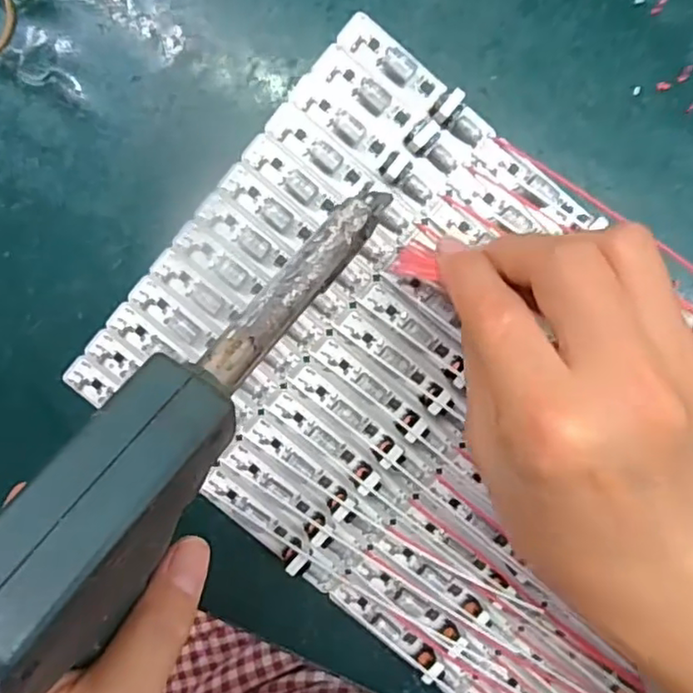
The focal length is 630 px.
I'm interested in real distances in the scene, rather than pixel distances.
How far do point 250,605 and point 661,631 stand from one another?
15.8cm

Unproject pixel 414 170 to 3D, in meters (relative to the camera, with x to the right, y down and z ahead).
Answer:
(0.026, -0.072, 0.263)

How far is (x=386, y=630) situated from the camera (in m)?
0.27

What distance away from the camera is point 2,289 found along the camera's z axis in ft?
0.83

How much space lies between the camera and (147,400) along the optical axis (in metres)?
0.15

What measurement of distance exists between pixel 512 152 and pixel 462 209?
0.03 meters

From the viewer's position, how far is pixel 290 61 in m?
0.25

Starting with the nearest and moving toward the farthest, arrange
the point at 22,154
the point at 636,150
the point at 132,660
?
1. the point at 132,660
2. the point at 22,154
3. the point at 636,150

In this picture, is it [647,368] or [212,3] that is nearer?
[647,368]

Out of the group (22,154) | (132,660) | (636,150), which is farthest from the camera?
(636,150)

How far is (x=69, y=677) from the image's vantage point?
17.1cm

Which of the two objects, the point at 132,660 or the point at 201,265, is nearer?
the point at 132,660

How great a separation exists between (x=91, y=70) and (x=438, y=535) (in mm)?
243

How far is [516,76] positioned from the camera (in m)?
0.26

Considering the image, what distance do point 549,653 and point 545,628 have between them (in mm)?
11

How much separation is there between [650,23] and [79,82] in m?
0.23

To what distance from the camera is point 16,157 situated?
245 mm

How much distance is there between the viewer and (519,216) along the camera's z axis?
0.861 ft

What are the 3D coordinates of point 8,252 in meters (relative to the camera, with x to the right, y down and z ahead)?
(-0.145, -0.040, 0.251)

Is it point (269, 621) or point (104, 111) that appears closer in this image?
point (104, 111)

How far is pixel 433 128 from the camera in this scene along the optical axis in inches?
9.88

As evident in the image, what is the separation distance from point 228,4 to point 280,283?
13.9 centimetres

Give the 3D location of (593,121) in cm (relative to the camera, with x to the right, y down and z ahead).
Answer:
(9.7, -9.0, 26.8)
